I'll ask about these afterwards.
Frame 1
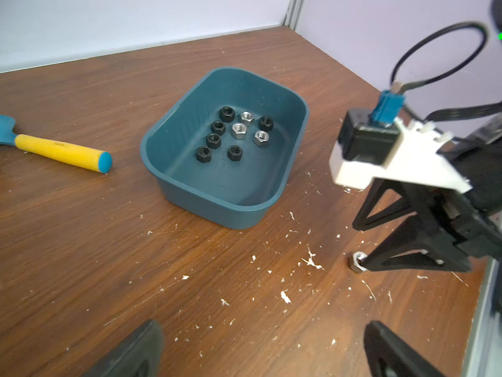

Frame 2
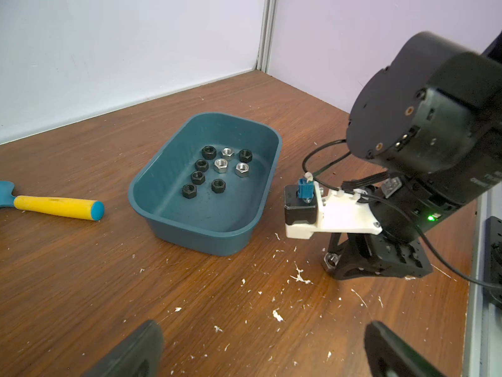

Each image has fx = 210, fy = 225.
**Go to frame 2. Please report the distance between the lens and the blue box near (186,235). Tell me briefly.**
Approximately 24.3cm.

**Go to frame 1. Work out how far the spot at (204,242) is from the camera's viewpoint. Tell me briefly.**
Maybe 25.4cm.

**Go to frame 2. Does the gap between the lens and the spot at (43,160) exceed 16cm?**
Yes

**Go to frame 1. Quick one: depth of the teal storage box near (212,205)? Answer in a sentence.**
It's roughly 22.4cm from the lens.

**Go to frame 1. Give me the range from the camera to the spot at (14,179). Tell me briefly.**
Estimated at 26.2cm.

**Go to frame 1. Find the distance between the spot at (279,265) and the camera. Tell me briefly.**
About 25.2cm.

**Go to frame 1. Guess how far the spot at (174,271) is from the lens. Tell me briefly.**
Approximately 22.9cm.

